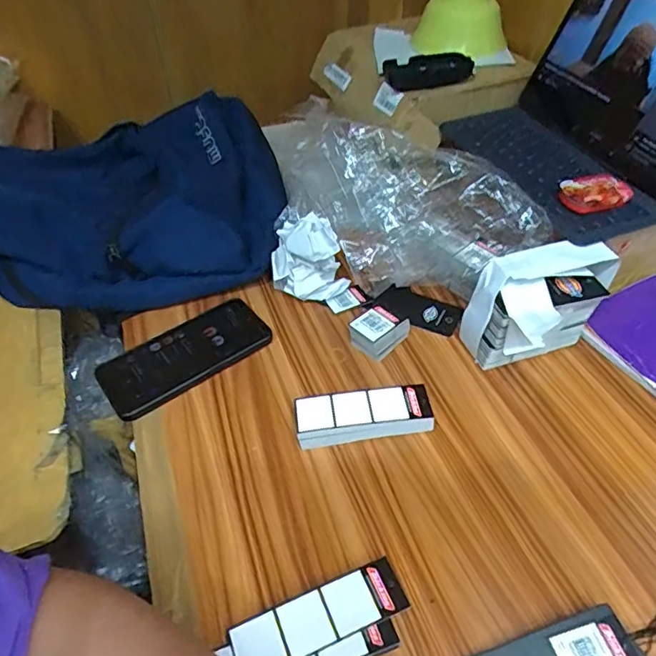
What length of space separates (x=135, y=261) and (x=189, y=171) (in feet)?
0.598

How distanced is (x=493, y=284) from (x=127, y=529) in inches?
18.67

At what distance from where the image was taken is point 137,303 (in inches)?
23.15

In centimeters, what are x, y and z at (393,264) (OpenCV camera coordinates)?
(6.8, -6.6, 54.1)

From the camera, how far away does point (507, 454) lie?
0.464 m

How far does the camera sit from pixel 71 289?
58.4cm

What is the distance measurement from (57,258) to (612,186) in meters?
0.594

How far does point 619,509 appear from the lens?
0.427 meters

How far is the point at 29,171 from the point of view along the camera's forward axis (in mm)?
676

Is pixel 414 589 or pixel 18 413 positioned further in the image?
pixel 18 413

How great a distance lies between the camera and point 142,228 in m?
0.577

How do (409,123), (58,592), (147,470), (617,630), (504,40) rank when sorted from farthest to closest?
1. (504,40)
2. (409,123)
3. (147,470)
4. (617,630)
5. (58,592)

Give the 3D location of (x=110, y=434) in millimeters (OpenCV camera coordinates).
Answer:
(-226, 110, 542)

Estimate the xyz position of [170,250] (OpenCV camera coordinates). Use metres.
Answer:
(-0.172, -0.085, 0.570)

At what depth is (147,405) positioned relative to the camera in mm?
495

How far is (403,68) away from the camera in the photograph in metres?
0.669

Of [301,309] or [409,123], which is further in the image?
[409,123]

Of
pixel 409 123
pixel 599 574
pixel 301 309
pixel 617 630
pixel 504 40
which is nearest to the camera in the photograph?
pixel 617 630

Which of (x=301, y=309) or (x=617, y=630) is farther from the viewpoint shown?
(x=301, y=309)

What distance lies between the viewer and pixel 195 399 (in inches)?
19.98

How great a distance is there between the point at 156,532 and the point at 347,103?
25.20 inches

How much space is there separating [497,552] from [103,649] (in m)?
0.284

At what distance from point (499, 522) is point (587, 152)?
0.429 m
